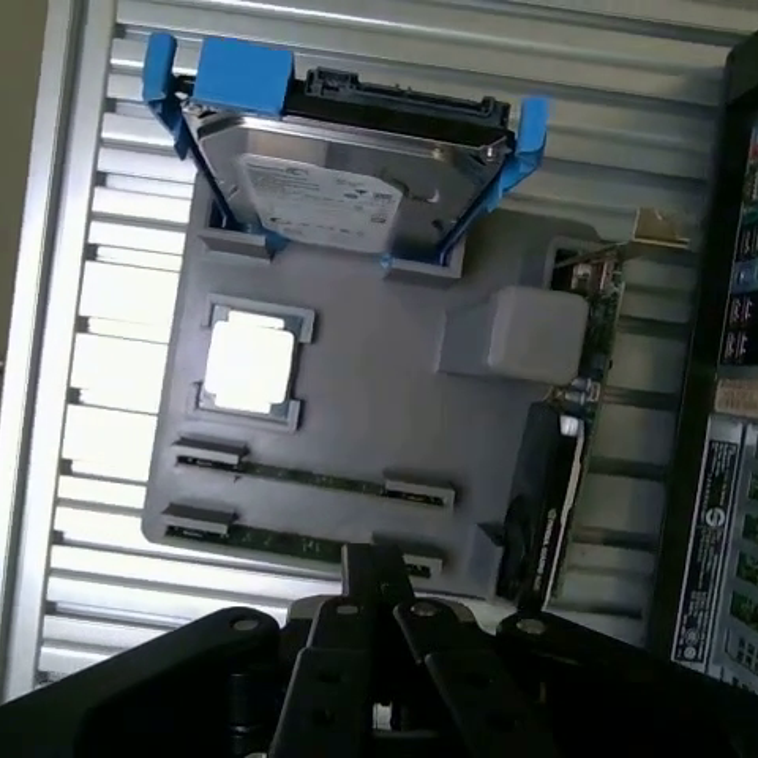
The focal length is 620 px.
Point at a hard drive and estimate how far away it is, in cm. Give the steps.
Location: (357, 180)
Opposite edges: (166, 125), (505, 192)
Span in the image = √((505 - 166)² + (192 - 125)²) = 346 px
Actual span ≈ 11.1 cm
Depth = focal length × actual span / span in the image = 620 × 11.1 / 346 = 19.9 cm
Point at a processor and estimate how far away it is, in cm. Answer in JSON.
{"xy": [250, 363], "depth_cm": 31.9}
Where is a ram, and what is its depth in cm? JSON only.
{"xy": [305, 477], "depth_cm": 32.7}
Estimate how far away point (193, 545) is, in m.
0.326
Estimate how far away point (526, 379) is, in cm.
19.7
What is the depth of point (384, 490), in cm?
32.1
